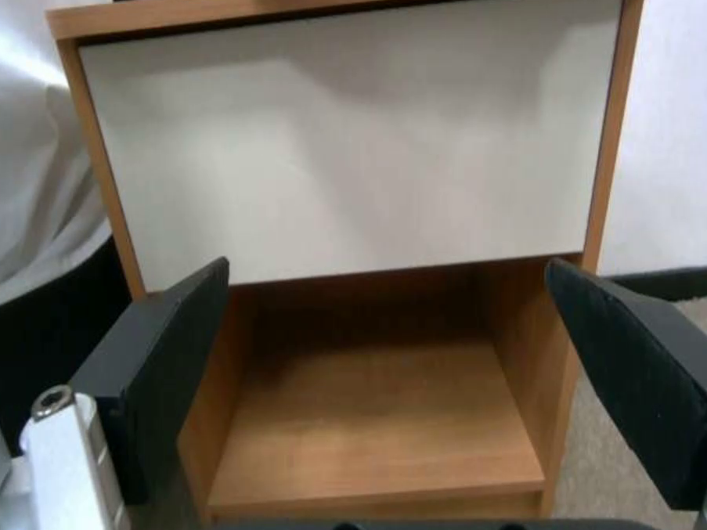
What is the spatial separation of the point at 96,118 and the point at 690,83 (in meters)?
0.770

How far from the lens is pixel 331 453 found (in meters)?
0.464

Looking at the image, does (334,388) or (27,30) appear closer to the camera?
(27,30)

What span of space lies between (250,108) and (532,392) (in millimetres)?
370

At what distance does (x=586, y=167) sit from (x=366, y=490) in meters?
0.325

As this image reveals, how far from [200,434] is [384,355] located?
0.266 meters

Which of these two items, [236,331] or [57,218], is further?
[236,331]

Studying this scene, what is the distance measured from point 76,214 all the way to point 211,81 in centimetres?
19.3

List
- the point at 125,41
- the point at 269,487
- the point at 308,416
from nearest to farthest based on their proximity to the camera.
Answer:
1. the point at 125,41
2. the point at 269,487
3. the point at 308,416

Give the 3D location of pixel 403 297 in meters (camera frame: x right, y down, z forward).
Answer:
(0.086, 0.042, 0.665)

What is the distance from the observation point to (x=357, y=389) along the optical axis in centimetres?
53.3

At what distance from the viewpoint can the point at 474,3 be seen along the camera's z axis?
23.9 cm

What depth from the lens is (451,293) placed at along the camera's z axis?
25.88 inches

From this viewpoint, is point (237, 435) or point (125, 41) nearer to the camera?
point (125, 41)

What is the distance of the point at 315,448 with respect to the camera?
0.471 m

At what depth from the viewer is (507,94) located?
26.1 cm

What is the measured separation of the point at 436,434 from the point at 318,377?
17.7cm

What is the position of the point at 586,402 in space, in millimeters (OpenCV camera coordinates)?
(356, 158, 586)

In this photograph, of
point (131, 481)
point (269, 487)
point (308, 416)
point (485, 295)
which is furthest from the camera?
point (485, 295)

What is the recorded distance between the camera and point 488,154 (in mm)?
277

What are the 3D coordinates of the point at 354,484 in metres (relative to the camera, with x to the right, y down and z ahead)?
(0.001, 0.186, 0.433)

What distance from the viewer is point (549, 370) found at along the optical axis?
0.388m

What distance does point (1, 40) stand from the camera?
0.288 m
